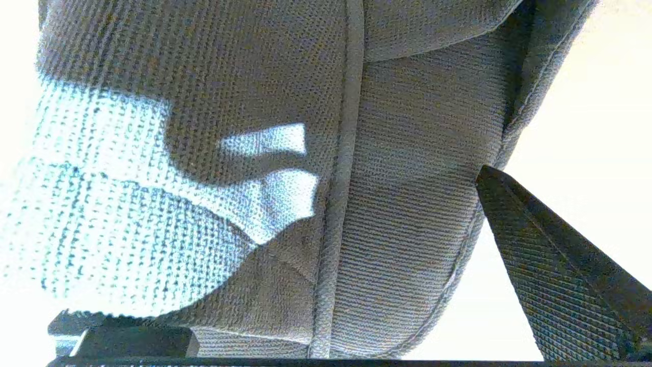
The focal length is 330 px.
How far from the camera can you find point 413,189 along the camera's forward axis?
0.13 meters

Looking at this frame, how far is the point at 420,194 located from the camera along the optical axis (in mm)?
130
